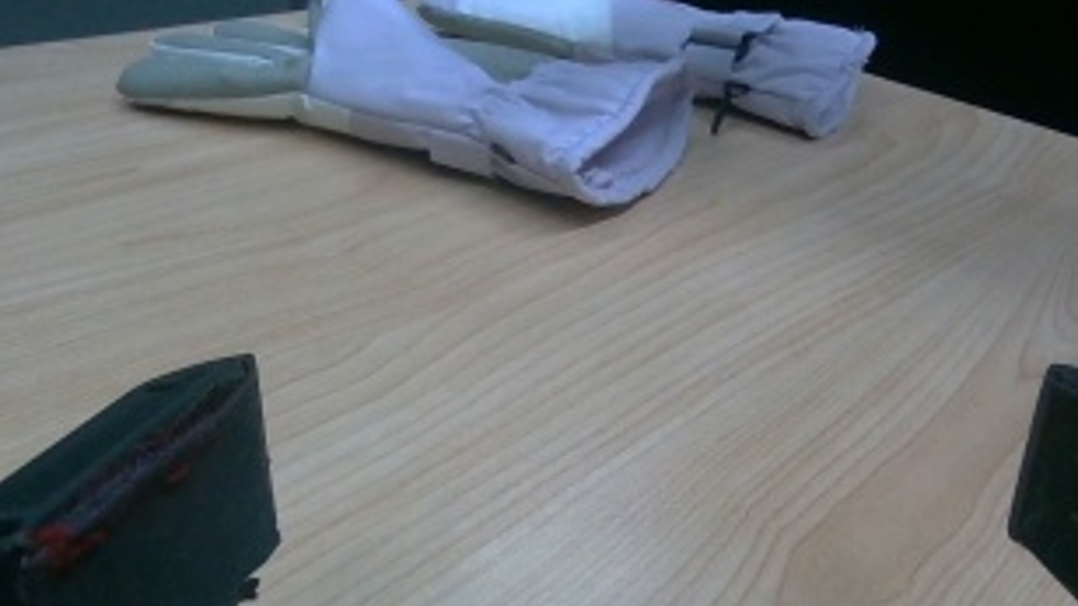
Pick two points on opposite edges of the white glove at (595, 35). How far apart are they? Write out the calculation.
Real size: about 23.3 cm
Edges: (426, 1), (855, 87)
Apparent size = sqrt((855 - 426)^2 + (87 - 1)^2) = 438 px
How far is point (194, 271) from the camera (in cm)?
23.7
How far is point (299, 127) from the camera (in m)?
0.34
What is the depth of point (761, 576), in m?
0.16
